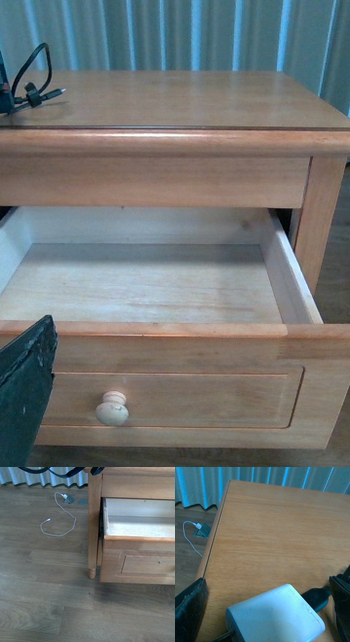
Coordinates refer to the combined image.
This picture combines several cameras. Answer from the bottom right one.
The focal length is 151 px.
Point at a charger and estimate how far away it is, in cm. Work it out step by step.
Pixel: (274, 617)
Edge pixels: (226, 613), (316, 613)
Size in pixels = 316 - 226 = 90 px
True size ≈ 5.7 cm
Depth = focal length · true size / size in pixels = 151 · 5.7 / 90 = 9.6 cm
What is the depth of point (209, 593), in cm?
11.8
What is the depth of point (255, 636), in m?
0.08
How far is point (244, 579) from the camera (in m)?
0.13
